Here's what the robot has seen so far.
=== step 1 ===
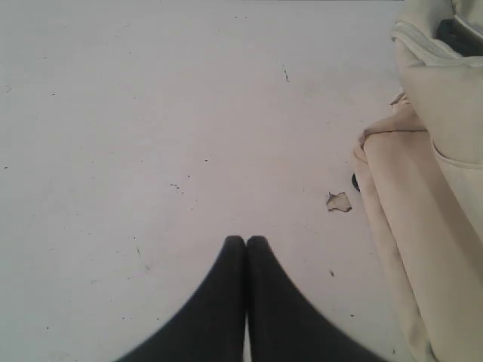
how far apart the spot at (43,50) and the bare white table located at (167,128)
21.3 centimeters
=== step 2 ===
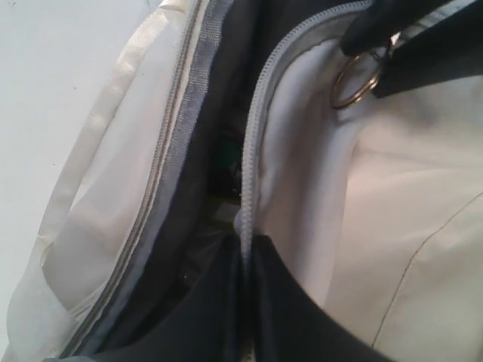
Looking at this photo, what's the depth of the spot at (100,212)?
29.6 centimeters
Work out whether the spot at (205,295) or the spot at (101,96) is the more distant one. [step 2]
the spot at (101,96)
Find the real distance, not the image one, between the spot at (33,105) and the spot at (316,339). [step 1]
36.5 centimeters
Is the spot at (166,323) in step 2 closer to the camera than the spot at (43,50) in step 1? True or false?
true
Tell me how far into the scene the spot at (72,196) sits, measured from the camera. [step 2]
31.7 centimeters
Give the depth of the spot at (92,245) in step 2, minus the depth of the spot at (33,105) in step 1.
-6.4 centimeters
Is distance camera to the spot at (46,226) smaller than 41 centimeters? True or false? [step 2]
true
